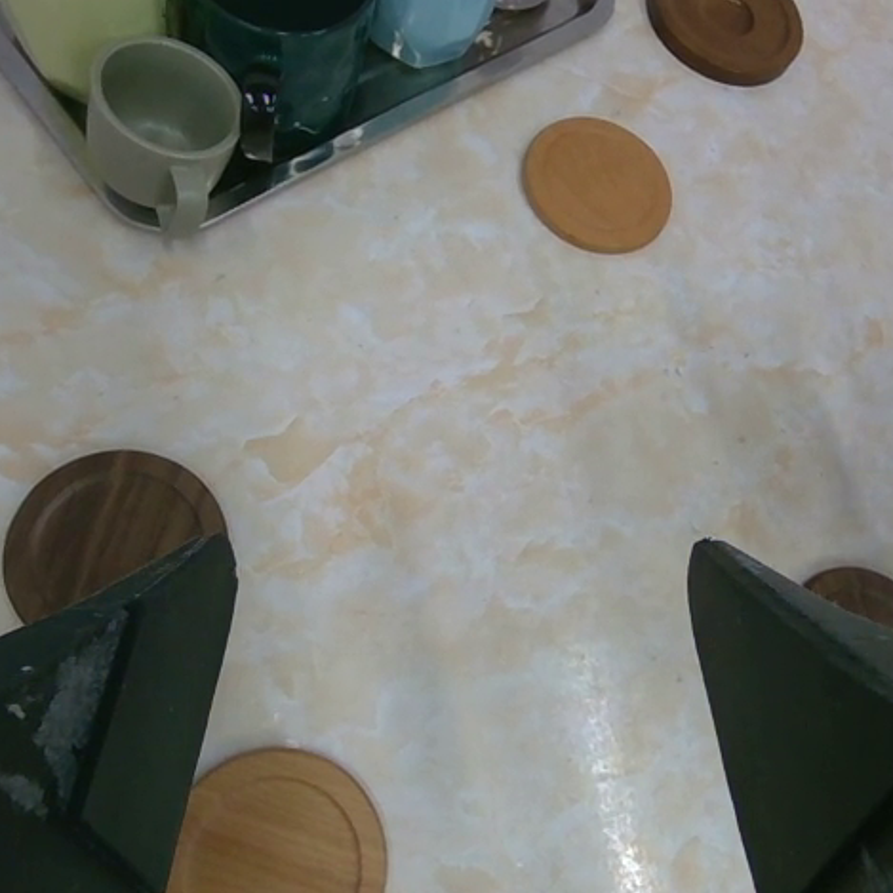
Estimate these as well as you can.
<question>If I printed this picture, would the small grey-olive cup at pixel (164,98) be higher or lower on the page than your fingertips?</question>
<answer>higher</answer>
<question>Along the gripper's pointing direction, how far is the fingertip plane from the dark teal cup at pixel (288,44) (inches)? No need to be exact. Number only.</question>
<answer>11</answer>
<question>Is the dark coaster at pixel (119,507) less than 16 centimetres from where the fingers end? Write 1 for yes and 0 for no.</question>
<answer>0</answer>
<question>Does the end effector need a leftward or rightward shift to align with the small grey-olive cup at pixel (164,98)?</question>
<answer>left</answer>
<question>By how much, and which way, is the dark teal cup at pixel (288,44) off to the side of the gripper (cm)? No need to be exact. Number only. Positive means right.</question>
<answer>-7</answer>
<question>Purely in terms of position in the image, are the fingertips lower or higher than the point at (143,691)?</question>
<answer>higher</answer>
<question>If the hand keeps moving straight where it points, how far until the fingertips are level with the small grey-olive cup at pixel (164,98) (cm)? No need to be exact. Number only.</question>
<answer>30</answer>
